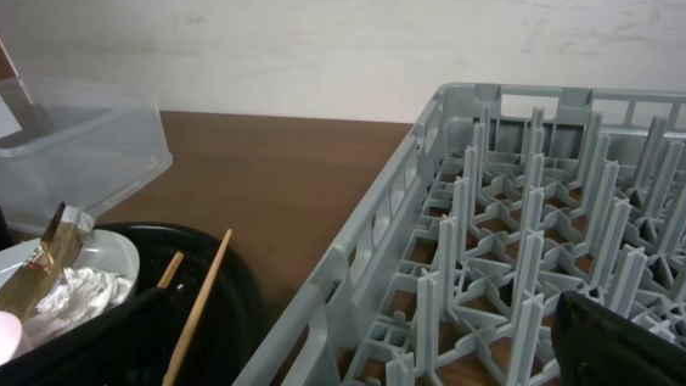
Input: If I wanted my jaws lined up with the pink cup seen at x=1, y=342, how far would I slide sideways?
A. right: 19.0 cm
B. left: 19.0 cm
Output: B
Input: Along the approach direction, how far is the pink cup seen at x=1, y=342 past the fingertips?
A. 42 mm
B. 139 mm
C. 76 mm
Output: C
